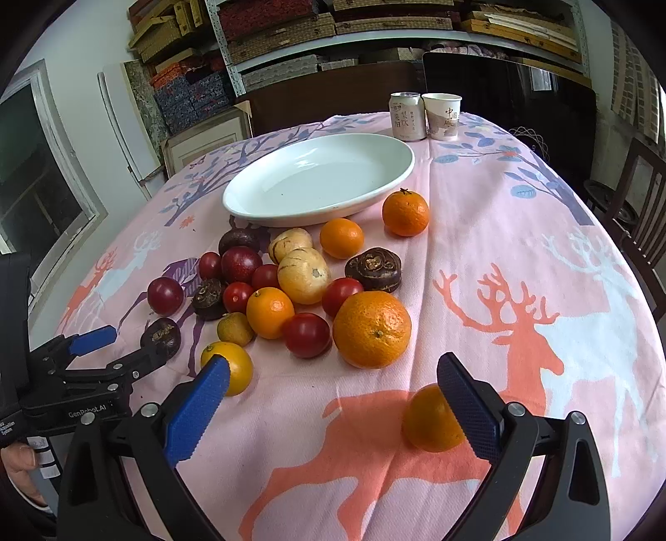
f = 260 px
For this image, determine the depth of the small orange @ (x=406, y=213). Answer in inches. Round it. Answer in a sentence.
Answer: The estimated depth of the small orange @ (x=406, y=213) from the camera is 8in.
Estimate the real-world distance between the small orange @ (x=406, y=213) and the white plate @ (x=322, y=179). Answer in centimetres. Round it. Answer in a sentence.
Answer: The small orange @ (x=406, y=213) and the white plate @ (x=322, y=179) sit about 17cm from each other.
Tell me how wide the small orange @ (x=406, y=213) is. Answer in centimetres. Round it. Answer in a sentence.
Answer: The true width of the small orange @ (x=406, y=213) is 4cm.
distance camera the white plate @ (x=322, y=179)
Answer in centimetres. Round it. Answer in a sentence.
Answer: The distance from the camera to the white plate @ (x=322, y=179) is 33cm.
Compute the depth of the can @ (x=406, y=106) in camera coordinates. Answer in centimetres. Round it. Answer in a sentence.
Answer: The camera is separated from the can @ (x=406, y=106) by 35cm.
